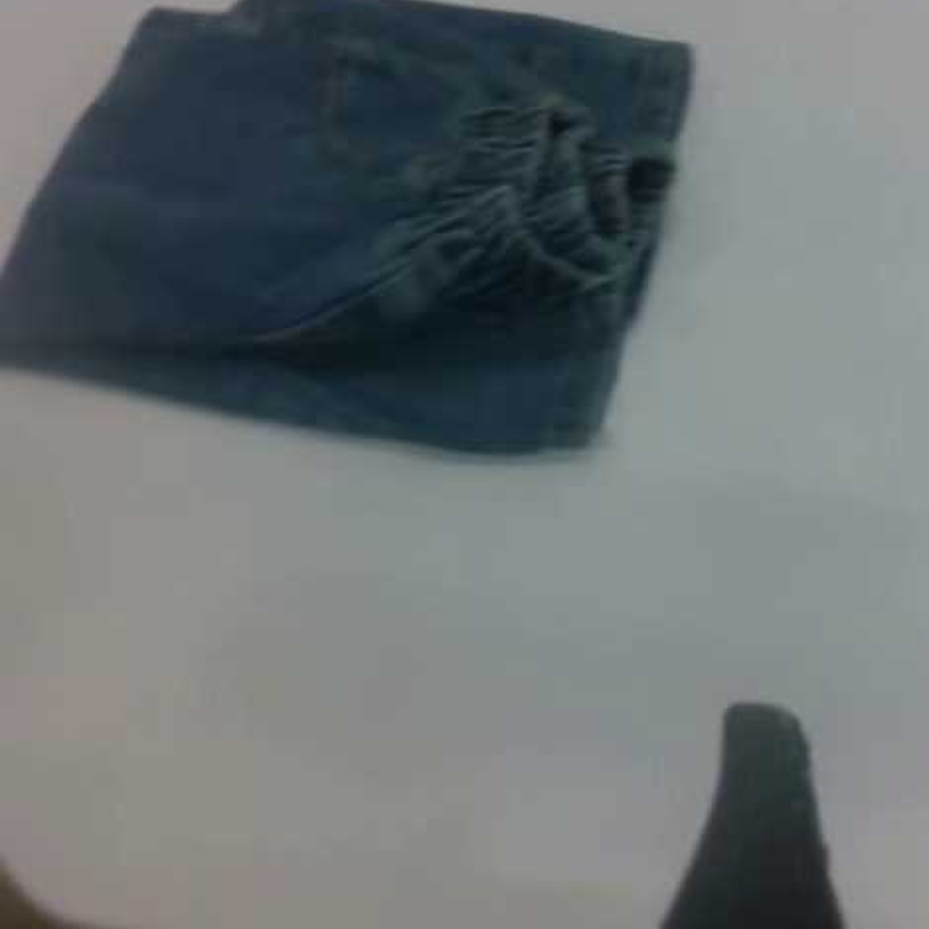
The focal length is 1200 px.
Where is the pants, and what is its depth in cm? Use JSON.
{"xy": [338, 238], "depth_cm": 48.6}
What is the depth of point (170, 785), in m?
0.410
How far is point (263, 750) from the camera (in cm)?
41.6
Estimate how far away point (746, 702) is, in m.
0.429
